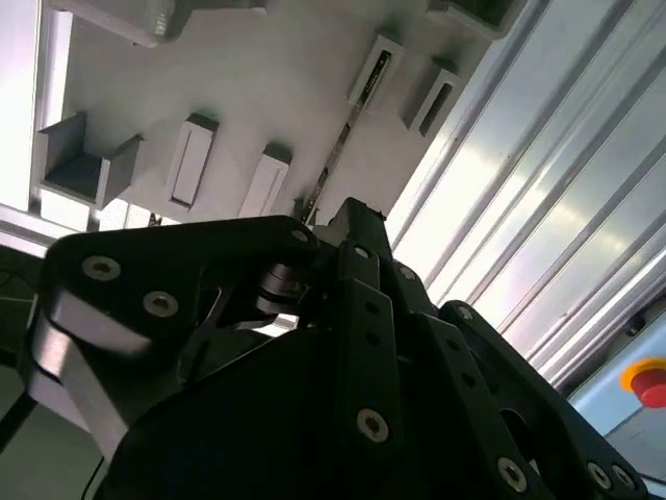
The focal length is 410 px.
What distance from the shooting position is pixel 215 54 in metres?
0.22

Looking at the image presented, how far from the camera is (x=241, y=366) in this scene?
2.92 inches

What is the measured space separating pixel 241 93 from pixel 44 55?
0.12 meters

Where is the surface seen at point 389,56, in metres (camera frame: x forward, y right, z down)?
(0.200, 0.028, -0.093)

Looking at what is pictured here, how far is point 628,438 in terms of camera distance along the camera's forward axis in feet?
1.17

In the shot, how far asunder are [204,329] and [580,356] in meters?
0.36

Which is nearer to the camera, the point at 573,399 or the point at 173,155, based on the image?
the point at 173,155

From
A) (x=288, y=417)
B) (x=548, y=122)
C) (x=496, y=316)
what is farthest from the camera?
(x=496, y=316)

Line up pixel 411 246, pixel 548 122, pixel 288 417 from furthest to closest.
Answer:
pixel 411 246, pixel 548 122, pixel 288 417

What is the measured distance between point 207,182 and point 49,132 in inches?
3.41

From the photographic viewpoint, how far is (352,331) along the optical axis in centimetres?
8.3

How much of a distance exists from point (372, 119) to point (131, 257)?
0.621ft

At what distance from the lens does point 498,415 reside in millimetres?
78

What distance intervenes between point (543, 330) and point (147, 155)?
1.058 ft

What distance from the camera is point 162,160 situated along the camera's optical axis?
0.26 meters

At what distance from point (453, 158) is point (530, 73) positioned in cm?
6.3

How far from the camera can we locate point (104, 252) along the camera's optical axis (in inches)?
3.08

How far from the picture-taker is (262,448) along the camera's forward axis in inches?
2.44

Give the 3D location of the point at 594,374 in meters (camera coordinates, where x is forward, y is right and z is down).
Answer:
(0.327, 0.211, 0.102)

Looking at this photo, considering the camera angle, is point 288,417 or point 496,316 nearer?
point 288,417

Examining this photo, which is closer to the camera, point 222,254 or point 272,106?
point 222,254

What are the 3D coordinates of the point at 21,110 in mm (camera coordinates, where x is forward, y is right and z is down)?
(249, -190, -83)

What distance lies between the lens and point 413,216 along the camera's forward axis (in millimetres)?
283
